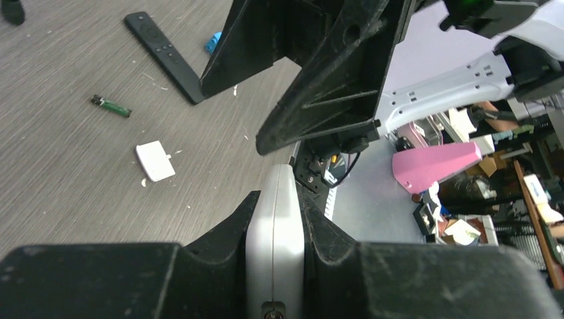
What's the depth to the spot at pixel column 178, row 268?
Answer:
Somewhere near 0.035 metres.
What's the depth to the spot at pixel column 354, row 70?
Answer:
Somewhere near 0.168 metres.
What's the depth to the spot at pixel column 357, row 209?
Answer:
Somewhere near 0.625 metres.
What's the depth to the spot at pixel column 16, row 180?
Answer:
Somewhere near 0.268 metres.
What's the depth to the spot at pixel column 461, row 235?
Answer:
Somewhere near 2.302 metres.
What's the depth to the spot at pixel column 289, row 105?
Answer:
Somewhere near 0.154 metres.
